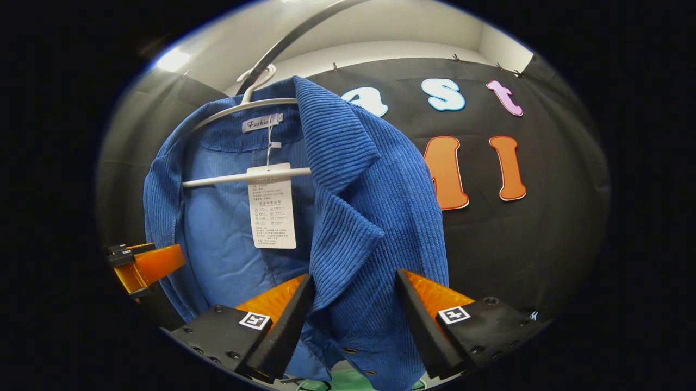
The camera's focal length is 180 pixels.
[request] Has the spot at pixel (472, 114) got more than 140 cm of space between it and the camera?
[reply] nope
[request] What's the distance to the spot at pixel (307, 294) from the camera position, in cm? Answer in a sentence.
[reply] The estimated depth of the spot at pixel (307, 294) from the camera is 11.0 cm.
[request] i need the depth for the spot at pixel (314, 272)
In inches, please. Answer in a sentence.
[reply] The z-distance from the camera to the spot at pixel (314, 272) is 4.9 in.
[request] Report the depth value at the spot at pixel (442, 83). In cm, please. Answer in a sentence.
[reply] Relative to the camera, the spot at pixel (442, 83) sits at a depth of 63.4 cm.
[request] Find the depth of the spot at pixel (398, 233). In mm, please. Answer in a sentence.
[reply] The range from the camera to the spot at pixel (398, 233) is 144 mm.
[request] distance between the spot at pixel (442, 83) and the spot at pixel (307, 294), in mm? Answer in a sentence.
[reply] The spot at pixel (442, 83) and the spot at pixel (307, 294) sit about 1094 mm from each other.
